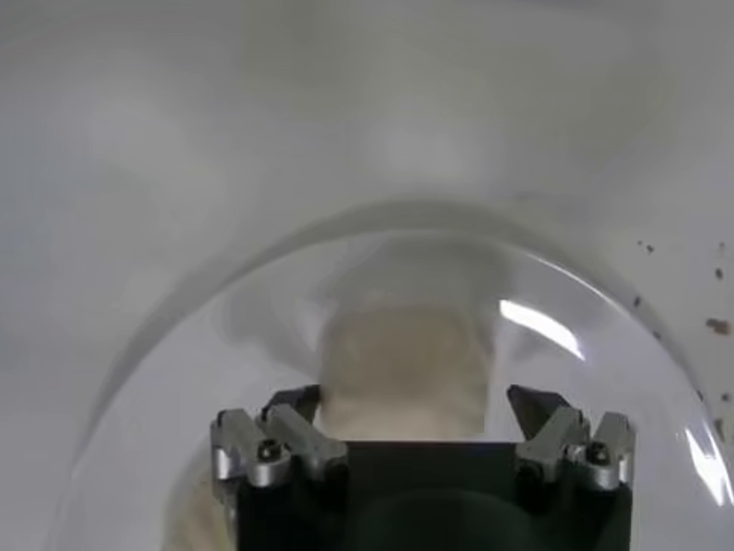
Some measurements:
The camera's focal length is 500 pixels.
Range to the spot at x=149, y=327?
Answer: 24.6 cm.
camera to the spot at x=503, y=465 distance pls
Answer: 15.2 cm.
what's the real distance the spot at x=11, y=423 to the spot at x=460, y=135
Answer: 26.2 cm.
Please determine how far apart the spot at x=503, y=465 and the spot at x=625, y=258 are.
Answer: 16.6 cm.
Please report the distance between the lens and the spot at x=11, y=423.
Answer: 23.8 cm.
